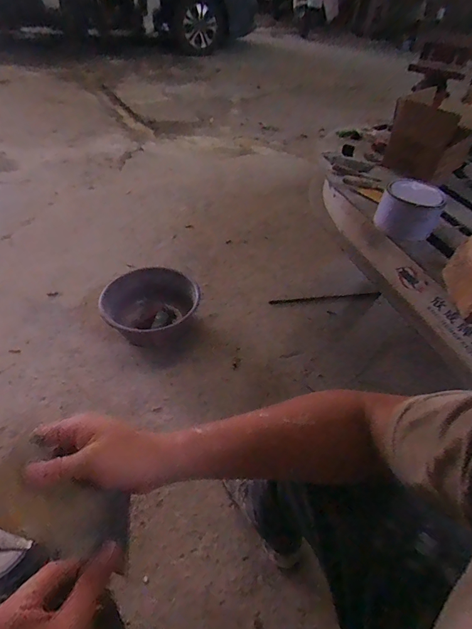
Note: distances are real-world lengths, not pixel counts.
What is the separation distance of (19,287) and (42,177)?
1.059 metres

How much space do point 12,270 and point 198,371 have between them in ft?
3.276

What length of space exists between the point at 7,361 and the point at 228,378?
761 mm

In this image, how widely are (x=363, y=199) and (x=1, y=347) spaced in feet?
4.192

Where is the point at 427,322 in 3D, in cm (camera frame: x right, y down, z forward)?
(43.9, 1.9, 82.9)

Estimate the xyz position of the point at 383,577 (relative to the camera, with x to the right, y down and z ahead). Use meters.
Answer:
(0.184, 0.328, 0.450)

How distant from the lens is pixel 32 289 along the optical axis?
4.951 ft

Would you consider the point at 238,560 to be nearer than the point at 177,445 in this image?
No

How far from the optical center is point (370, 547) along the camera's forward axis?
45.8 cm

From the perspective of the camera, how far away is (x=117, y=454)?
0.343 meters

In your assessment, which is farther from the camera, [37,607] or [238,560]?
[238,560]

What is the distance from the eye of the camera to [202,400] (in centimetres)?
116.0

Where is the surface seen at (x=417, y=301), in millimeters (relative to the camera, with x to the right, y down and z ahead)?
(430, -30, 853)

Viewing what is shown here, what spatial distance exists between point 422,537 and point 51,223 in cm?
201.6

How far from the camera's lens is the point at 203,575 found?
845 mm

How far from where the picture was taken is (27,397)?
1.123 m

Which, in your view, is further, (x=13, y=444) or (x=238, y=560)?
(x=13, y=444)

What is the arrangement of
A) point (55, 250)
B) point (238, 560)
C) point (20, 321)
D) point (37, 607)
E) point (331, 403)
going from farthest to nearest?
point (55, 250) > point (20, 321) > point (238, 560) > point (331, 403) > point (37, 607)

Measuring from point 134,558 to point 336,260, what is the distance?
1.352 metres

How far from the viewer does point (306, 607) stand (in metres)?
0.796

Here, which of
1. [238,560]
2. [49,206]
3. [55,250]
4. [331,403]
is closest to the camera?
[331,403]

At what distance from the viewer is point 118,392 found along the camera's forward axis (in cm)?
117.8

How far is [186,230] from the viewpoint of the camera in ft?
6.020
